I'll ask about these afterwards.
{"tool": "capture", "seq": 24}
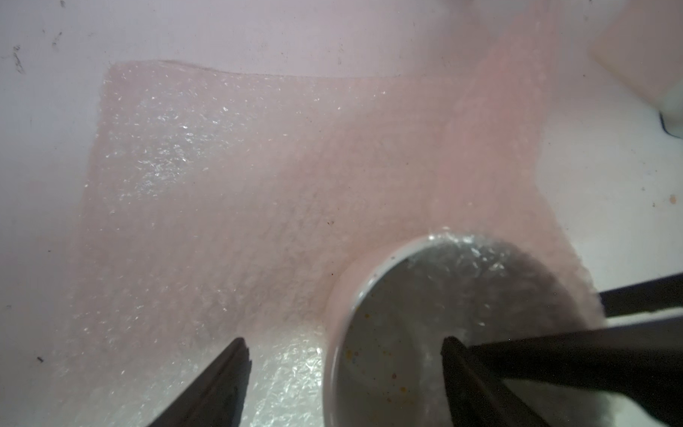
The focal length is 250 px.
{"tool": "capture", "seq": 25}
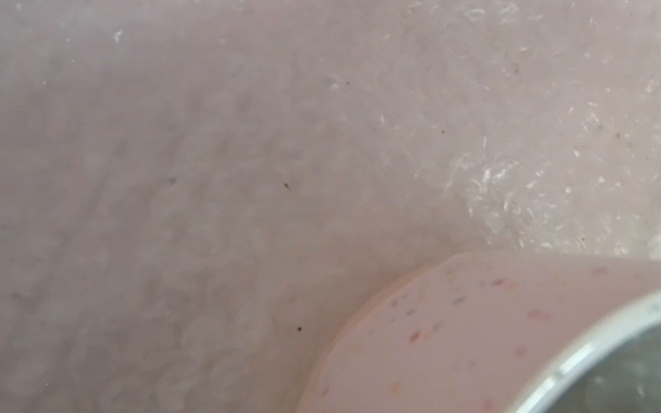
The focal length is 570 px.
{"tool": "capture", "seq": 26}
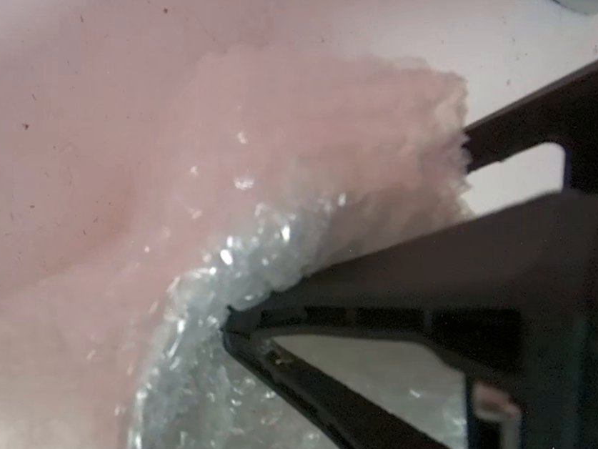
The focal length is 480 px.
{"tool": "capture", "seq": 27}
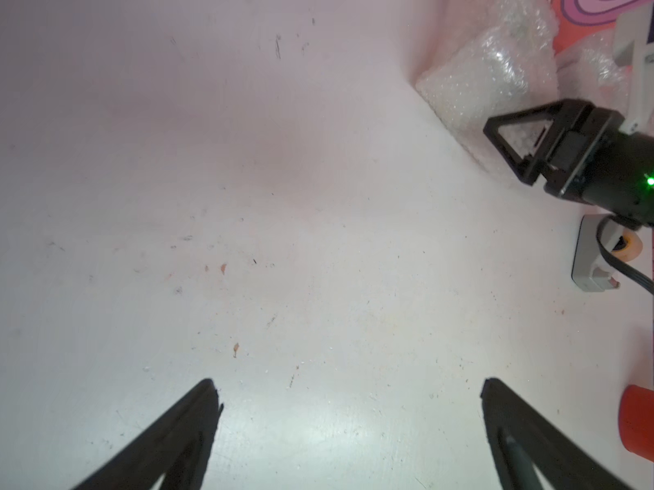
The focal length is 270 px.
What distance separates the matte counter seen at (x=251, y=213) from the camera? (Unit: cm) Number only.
24.0
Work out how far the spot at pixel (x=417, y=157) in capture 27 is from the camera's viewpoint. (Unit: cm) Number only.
30.8
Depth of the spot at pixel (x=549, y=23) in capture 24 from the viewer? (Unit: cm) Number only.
22.3
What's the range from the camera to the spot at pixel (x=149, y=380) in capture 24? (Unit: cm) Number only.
14.7
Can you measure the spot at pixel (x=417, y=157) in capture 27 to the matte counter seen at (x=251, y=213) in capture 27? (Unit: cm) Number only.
19.4
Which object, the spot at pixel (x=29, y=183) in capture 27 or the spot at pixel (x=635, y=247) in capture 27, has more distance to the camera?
spot at pixel (x=635, y=247) in capture 27
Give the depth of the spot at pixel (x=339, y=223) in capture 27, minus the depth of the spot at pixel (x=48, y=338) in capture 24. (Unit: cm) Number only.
12.3
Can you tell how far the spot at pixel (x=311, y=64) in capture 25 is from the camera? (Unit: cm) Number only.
14.5
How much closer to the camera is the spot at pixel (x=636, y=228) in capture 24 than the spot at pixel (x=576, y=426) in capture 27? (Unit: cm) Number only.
19.1
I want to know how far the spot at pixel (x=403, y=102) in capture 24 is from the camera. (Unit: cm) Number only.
19.4
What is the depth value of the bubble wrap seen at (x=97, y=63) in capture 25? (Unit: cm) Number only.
13.8
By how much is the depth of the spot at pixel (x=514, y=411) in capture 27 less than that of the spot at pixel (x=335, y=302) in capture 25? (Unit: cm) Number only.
6.9
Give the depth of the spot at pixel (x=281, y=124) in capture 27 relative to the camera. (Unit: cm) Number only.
25.4
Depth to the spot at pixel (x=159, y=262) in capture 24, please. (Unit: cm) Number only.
15.8
